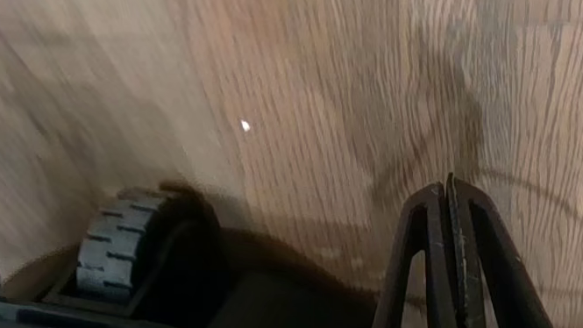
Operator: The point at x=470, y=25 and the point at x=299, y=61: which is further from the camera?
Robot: point at x=299, y=61
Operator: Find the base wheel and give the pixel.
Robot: x=115, y=244
